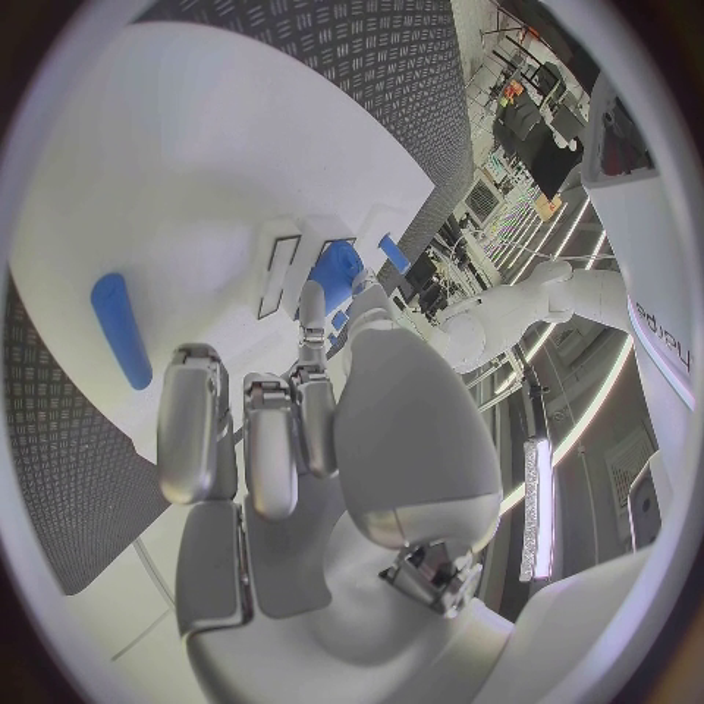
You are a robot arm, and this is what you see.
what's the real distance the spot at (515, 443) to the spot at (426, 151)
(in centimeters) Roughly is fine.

272 centimeters.

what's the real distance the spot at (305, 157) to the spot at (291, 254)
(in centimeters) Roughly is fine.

5 centimeters.

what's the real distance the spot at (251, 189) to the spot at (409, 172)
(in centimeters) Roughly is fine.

17 centimeters.

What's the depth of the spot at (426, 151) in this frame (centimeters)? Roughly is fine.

16 centimeters.

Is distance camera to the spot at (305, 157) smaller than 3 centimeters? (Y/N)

N.

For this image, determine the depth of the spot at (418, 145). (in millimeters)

144 millimeters.

